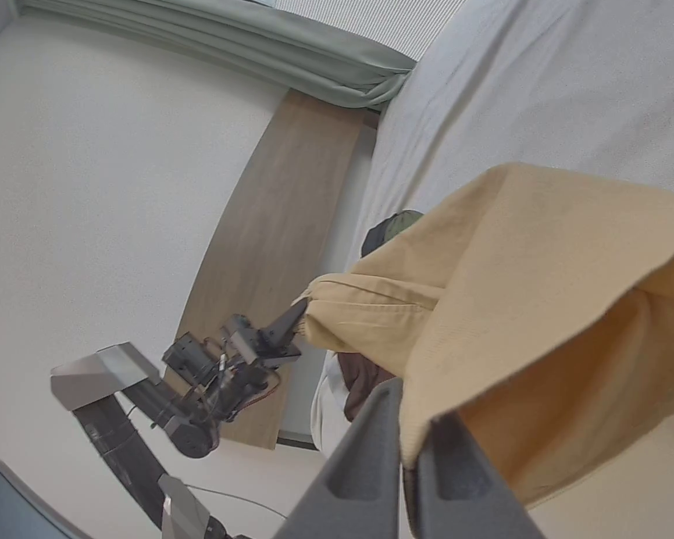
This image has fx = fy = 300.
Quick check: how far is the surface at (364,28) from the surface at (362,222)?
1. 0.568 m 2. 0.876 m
2.

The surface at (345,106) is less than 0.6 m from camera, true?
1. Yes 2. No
2.

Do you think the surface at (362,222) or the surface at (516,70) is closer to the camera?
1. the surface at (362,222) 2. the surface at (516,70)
2.

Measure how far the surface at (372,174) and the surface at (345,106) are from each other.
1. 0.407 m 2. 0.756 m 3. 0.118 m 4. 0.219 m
1.

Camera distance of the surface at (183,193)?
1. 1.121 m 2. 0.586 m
1.

